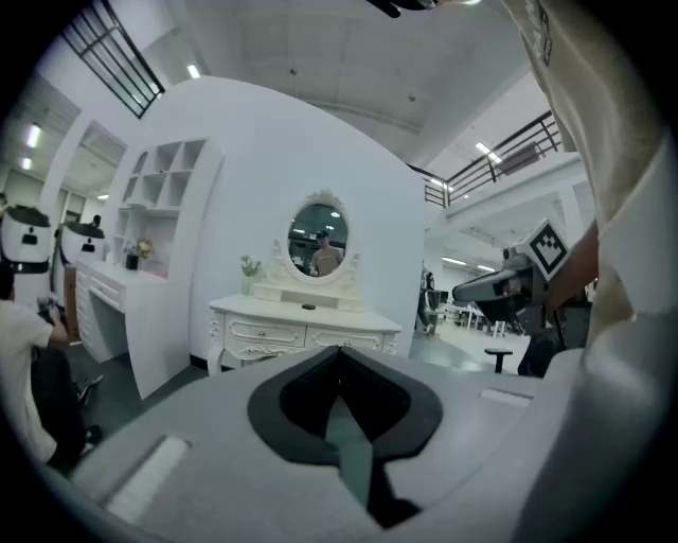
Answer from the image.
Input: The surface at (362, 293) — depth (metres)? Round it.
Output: Approx. 1.24 metres
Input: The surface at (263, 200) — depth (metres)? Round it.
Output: Approx. 1.23 metres
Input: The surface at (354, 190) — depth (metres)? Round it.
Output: Approx. 1.29 metres
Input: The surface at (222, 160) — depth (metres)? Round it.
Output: Approx. 1.12 metres
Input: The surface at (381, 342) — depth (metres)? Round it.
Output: Approx. 0.80 metres
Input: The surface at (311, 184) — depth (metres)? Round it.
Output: Approx. 1.26 metres
